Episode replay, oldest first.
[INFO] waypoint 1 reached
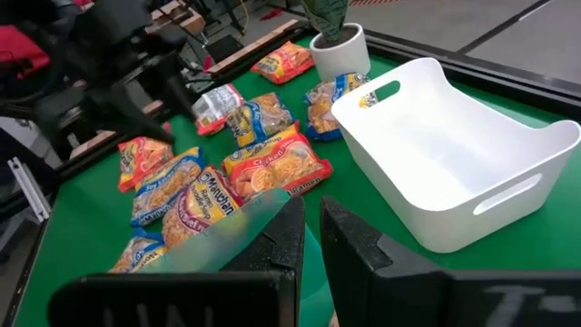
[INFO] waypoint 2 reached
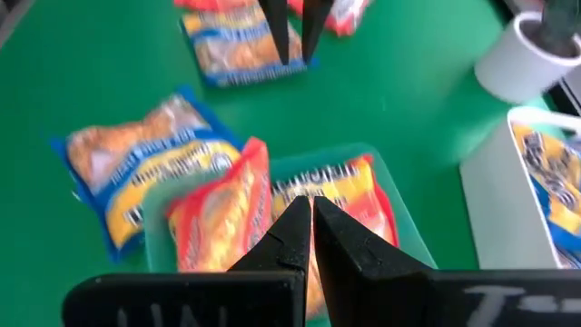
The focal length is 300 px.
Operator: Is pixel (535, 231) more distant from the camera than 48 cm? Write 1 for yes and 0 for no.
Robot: 0
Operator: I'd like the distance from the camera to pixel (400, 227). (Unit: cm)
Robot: 23.2 cm
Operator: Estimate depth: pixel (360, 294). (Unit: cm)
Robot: 5.8 cm
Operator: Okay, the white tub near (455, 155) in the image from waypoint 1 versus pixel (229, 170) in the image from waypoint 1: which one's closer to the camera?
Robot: the white tub near (455, 155) in the image from waypoint 1
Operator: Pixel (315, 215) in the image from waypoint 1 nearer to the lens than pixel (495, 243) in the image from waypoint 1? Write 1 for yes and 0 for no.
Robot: 0
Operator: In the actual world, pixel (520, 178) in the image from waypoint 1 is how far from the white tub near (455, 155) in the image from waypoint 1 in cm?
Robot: 10.9 cm
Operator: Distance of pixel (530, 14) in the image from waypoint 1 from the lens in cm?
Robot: 186.3 cm
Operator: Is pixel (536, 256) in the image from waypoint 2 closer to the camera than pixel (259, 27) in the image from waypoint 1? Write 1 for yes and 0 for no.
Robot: 1
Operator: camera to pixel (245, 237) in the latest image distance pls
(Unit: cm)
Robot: 18.8 cm
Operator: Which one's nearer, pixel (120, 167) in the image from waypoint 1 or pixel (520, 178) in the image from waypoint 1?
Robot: pixel (520, 178) in the image from waypoint 1
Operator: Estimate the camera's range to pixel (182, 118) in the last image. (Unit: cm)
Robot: 27.9 cm
